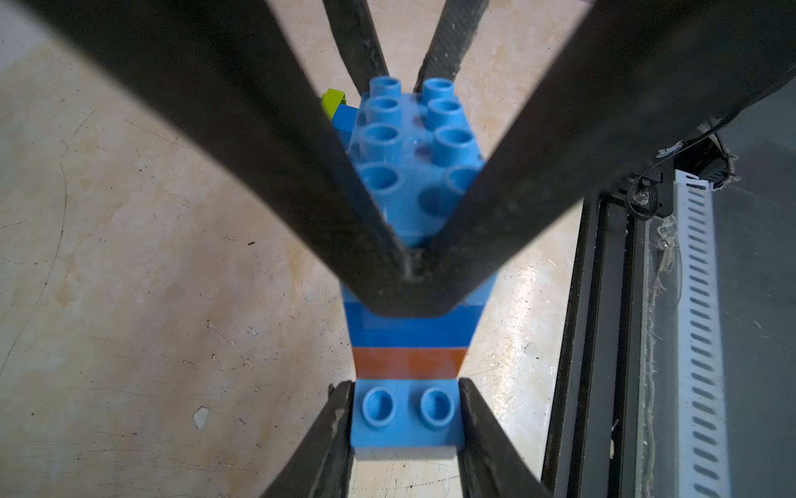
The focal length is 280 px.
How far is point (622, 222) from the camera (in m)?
0.30
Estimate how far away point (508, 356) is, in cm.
24.2
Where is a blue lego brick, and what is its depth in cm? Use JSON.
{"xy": [407, 413], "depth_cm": 7.8}
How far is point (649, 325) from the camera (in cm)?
25.1
